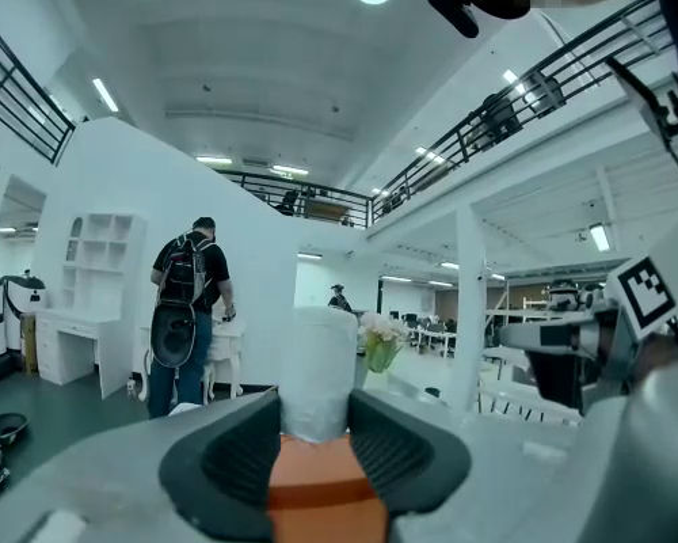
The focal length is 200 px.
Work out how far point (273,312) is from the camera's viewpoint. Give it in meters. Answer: About 2.156 m from the camera.
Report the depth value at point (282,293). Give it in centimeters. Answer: That's 223.5 cm.
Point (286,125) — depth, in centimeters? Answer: 465.4 cm or so.
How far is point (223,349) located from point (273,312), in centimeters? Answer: roughly 70.3 cm
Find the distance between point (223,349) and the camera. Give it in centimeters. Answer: 157.1 cm or so.
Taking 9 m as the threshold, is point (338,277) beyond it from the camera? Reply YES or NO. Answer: NO.
